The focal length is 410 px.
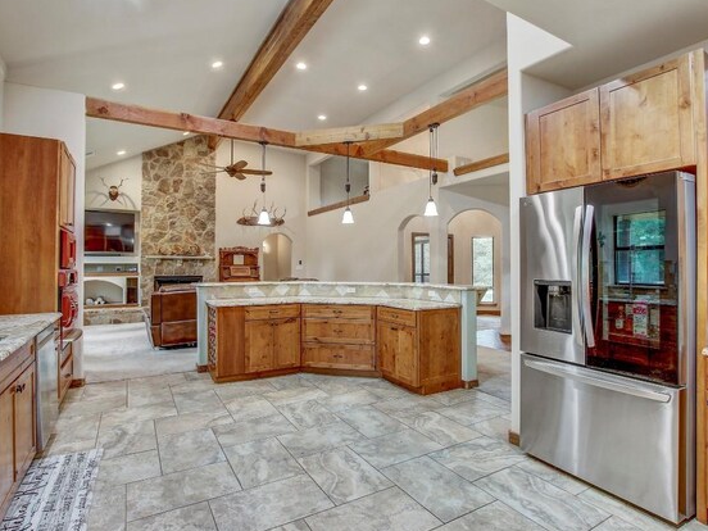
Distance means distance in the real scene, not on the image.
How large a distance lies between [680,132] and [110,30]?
180 inches

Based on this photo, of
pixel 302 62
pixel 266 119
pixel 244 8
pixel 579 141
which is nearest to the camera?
pixel 579 141

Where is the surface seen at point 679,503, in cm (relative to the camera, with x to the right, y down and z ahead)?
(157, 115, 200)

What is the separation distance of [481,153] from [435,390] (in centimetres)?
534

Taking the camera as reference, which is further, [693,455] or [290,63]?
[290,63]

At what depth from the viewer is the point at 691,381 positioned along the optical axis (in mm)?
2040

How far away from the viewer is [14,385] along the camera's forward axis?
2032mm

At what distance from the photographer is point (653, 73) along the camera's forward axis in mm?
2161

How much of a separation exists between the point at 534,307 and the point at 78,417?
12.1 feet

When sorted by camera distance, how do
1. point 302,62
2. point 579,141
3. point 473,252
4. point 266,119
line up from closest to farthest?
point 579,141, point 302,62, point 266,119, point 473,252

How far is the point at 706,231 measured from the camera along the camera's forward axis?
2.01 metres

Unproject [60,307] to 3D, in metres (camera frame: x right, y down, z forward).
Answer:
(-2.54, 0.36, 3.49)

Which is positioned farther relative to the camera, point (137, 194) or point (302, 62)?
point (137, 194)

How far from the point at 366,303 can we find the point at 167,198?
23.6 feet

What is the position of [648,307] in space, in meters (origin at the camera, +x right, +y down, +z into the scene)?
(1.53, 0.22, 2.15)

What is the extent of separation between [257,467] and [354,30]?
5348mm

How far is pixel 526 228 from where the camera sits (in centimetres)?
269

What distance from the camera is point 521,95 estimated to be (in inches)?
110

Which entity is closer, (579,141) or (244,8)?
(579,141)

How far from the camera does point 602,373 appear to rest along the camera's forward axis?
229 cm

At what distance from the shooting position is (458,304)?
4214 millimetres

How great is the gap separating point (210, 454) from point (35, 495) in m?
0.94

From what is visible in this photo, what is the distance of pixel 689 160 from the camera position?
2.03m
